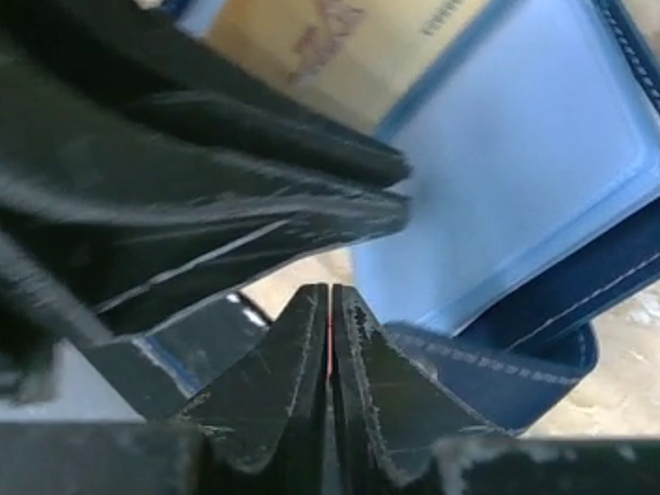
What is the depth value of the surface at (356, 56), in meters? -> 0.194m
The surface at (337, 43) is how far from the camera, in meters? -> 0.193m
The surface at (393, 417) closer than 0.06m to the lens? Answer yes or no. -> No
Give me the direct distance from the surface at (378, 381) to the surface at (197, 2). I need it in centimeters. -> 13.6cm
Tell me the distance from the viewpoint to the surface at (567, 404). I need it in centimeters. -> 22.7cm
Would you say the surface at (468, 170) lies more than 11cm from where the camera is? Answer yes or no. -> Yes
